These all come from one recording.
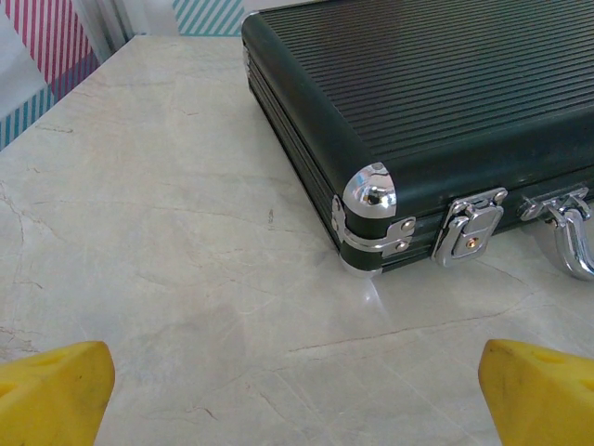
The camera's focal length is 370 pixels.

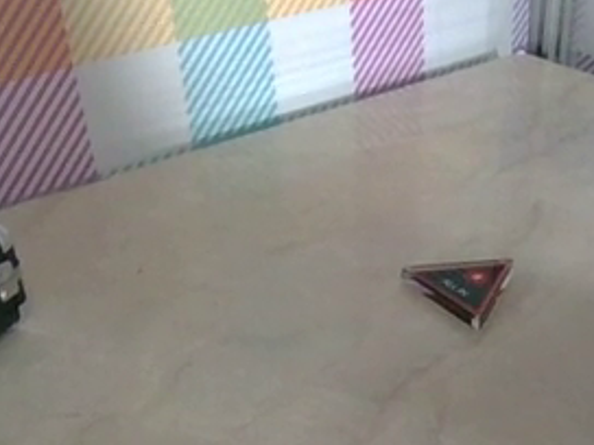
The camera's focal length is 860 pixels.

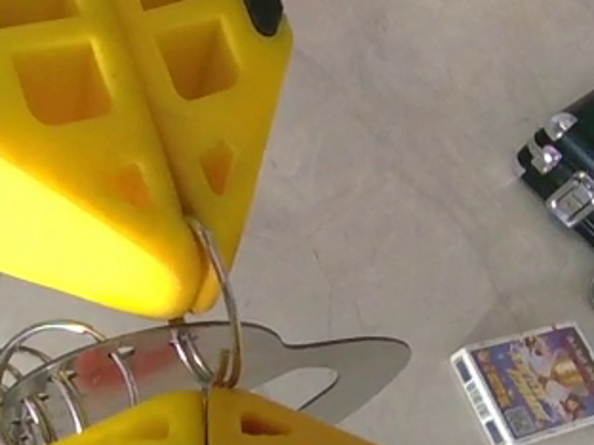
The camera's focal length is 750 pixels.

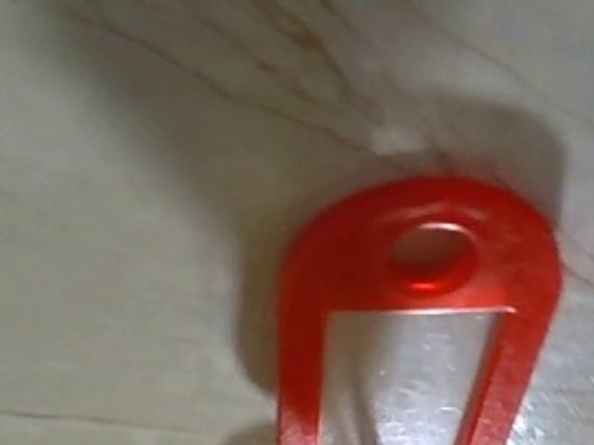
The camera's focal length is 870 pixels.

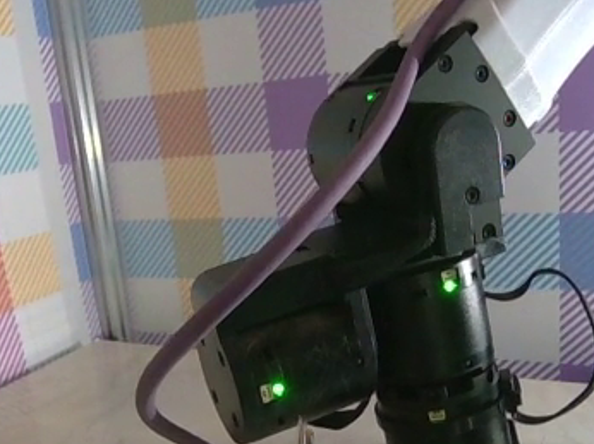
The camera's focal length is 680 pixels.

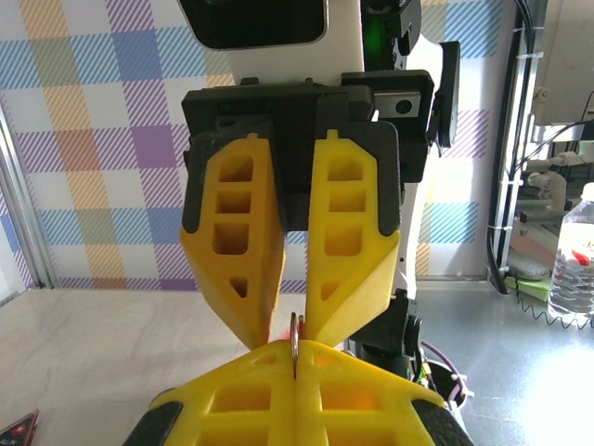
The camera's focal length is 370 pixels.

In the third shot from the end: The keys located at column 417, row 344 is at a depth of 7.4 centimeters.
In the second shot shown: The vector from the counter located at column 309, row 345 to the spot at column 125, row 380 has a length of 10.1 centimeters.
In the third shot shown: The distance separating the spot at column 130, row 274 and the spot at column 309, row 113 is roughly 47.1 centimeters.
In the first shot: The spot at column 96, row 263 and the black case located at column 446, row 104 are 19.6 centimeters apart.
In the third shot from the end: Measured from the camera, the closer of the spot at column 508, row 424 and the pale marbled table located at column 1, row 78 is the pale marbled table located at column 1, row 78.
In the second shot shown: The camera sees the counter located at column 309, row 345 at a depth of 47.2 centimeters.
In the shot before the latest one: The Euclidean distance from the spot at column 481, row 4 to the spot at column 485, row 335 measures 13.4 centimeters.
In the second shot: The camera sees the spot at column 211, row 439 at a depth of 40.8 centimeters.
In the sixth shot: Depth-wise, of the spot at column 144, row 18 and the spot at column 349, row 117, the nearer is the spot at column 349, row 117.
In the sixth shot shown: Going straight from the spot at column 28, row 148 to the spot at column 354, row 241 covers 93.0 centimeters.
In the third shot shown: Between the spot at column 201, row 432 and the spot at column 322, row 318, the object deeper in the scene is the spot at column 322, row 318.
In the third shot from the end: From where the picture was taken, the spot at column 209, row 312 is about 7.2 centimeters away.
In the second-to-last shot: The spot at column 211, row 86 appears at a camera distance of 90.8 centimeters.
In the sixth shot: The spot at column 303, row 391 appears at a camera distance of 6.8 centimeters.
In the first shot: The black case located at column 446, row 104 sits 16.6 centimeters from the camera.
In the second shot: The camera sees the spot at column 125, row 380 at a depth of 45.3 centimeters.
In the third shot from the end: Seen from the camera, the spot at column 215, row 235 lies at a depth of 6.4 centimeters.
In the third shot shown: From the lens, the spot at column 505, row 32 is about 69.3 centimeters away.
